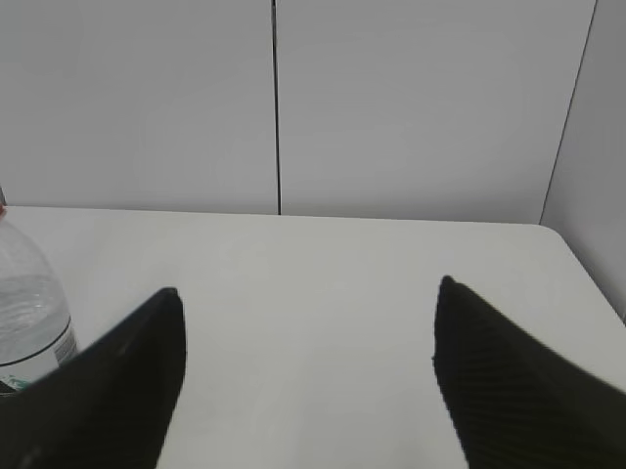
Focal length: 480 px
How far is the bottle at column 37, row 341 from the tool's pointing line, up or down, in the wrist camera image?
11.4 centimetres down

How far is the bottle at column 37, row 341 from me, looking through this camera?
28.9 centimetres

Is the target, the bottle at column 37, row 341, left or right of where the fingers are?
left

